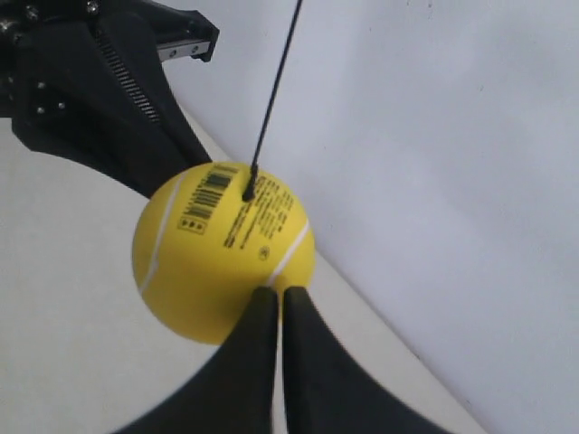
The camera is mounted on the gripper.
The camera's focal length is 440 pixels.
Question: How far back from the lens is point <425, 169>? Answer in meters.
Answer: It's 0.348 meters away.

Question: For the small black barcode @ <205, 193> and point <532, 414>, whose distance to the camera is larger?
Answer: point <532, 414>

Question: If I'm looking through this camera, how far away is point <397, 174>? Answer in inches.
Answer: Roughly 14.5 inches from the viewpoint.

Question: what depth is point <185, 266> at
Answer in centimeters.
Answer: It's roughly 11.0 centimeters from the lens.

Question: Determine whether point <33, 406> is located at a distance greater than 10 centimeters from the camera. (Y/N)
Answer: Y

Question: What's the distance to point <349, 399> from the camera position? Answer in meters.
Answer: 0.068 meters.

